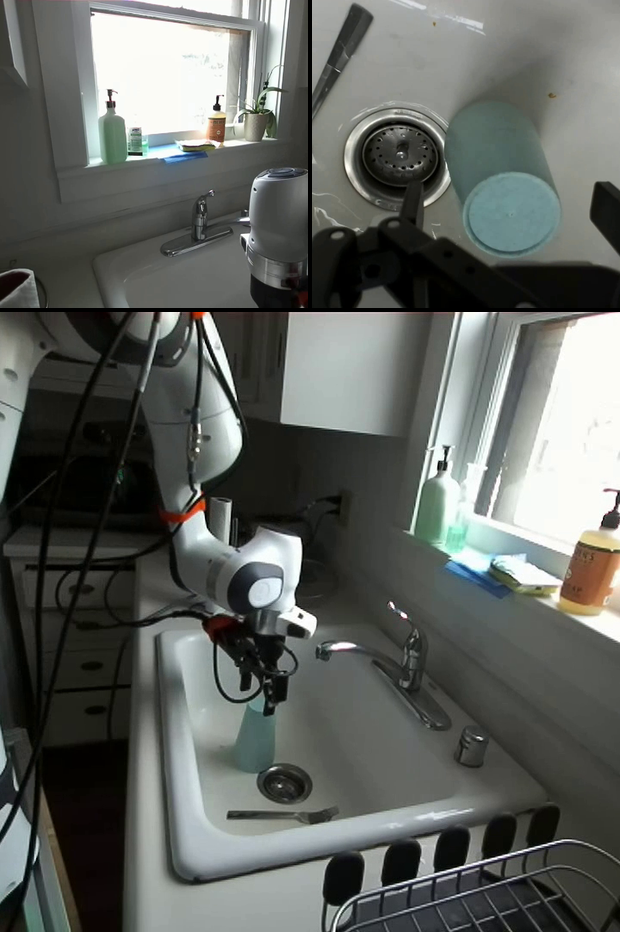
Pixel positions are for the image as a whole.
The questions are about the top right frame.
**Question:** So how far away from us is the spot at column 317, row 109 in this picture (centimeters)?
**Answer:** About 30.3 centimeters

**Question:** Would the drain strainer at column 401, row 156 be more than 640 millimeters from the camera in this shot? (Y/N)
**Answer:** N

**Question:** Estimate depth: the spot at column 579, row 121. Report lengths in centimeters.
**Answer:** About 33.5 centimeters

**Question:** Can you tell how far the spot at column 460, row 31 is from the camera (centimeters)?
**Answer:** About 29.6 centimeters

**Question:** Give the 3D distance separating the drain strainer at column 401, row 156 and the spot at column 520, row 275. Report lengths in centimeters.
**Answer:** About 27.4 centimeters

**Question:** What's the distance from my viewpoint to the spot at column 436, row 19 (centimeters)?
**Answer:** About 29.0 centimeters

